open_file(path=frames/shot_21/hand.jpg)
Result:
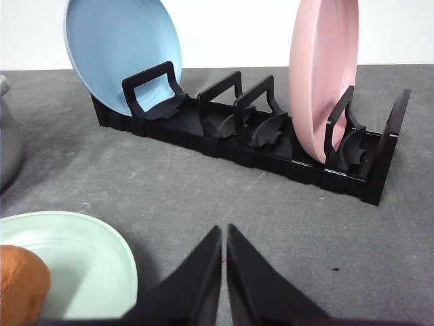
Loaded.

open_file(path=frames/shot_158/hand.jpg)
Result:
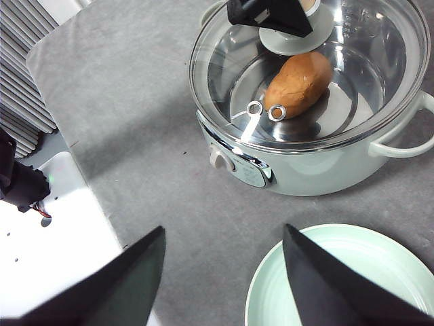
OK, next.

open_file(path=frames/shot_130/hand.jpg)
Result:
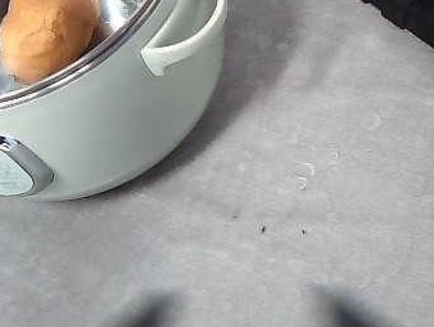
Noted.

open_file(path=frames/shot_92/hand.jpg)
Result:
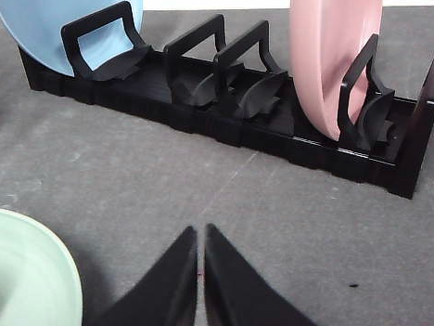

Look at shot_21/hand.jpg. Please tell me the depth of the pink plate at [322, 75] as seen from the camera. approx. 36.9 centimeters
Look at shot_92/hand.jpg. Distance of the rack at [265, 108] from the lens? approx. 39.5 centimeters
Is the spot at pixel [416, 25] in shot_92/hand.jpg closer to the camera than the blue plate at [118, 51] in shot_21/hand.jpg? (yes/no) no
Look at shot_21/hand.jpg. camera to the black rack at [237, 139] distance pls approx. 36.9 centimeters
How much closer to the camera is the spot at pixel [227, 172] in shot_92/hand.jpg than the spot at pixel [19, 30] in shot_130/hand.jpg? 8.8 centimeters
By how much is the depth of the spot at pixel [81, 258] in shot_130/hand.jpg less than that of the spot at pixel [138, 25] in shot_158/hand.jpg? 19.5 centimeters
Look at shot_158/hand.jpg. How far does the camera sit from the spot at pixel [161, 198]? approx. 44.9 centimeters
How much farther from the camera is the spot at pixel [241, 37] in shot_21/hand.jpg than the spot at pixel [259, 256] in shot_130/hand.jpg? 26.8 centimeters
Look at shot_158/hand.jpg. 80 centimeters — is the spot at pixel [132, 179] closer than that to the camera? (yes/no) yes
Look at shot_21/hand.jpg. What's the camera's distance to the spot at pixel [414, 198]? approx. 31.1 centimeters
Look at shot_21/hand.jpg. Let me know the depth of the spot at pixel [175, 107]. approx. 48.6 centimeters
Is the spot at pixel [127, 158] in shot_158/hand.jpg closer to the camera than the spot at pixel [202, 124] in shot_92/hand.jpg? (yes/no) no
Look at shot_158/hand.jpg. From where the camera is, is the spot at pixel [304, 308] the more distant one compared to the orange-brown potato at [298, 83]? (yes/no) no
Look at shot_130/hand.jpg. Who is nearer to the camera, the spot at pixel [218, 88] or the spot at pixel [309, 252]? the spot at pixel [309, 252]
